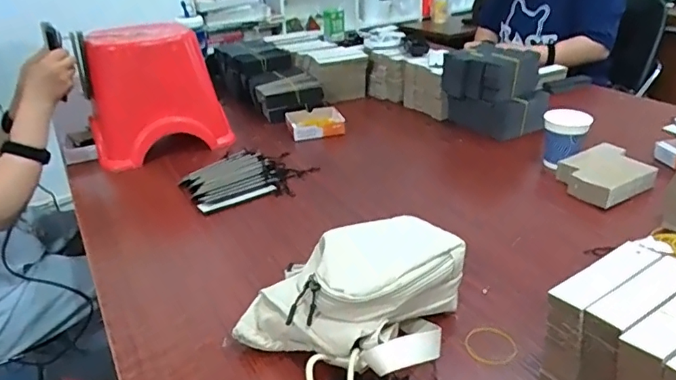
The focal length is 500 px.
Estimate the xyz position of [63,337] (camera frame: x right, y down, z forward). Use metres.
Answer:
(-0.524, 0.281, 0.962)

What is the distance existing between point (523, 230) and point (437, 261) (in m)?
0.43

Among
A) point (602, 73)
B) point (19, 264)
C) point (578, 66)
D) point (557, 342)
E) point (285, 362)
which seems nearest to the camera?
point (557, 342)

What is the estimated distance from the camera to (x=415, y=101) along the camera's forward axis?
1.17m

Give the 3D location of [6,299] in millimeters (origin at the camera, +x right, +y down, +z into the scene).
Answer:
(-586, 194, 893)

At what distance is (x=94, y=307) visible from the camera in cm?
98.9

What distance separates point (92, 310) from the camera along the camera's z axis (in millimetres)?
987

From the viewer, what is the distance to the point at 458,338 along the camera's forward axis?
522mm

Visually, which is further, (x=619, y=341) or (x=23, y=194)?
(x=23, y=194)

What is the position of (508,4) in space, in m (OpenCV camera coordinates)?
(0.584, -0.636, 1.727)

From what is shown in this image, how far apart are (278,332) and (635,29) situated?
175.0 cm

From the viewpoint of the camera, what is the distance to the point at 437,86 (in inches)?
43.02

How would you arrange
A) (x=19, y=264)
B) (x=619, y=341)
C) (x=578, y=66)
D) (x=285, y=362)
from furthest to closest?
(x=578, y=66) → (x=19, y=264) → (x=285, y=362) → (x=619, y=341)

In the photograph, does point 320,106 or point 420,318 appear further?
point 320,106

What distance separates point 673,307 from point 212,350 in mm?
426

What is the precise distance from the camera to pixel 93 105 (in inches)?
39.99

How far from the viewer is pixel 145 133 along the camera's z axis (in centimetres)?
95.2

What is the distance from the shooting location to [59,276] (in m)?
0.99

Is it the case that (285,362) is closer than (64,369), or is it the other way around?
(285,362)

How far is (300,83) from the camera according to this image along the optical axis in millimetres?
1163

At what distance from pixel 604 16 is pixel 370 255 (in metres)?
1.41

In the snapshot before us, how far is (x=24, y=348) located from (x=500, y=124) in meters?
0.98

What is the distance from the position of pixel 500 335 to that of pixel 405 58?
2.562ft
